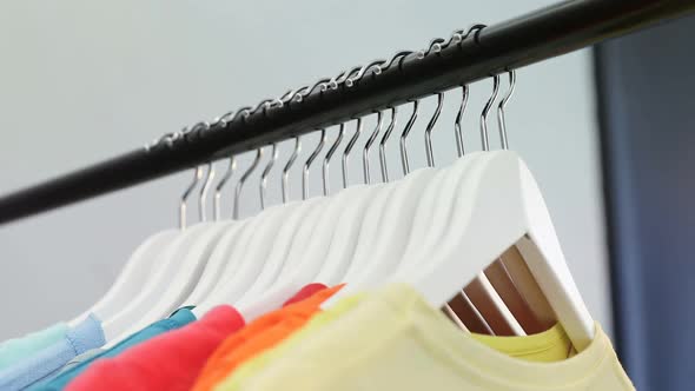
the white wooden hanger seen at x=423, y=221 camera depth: 85 centimetres
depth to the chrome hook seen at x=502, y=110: 94 centimetres
